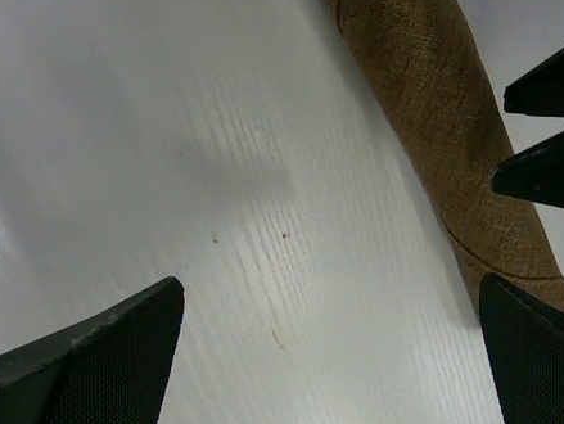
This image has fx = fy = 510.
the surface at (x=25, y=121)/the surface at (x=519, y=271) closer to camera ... the surface at (x=25, y=121)
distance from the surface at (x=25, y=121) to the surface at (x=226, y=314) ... 3.9 in
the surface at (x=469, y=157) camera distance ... 7.7 in
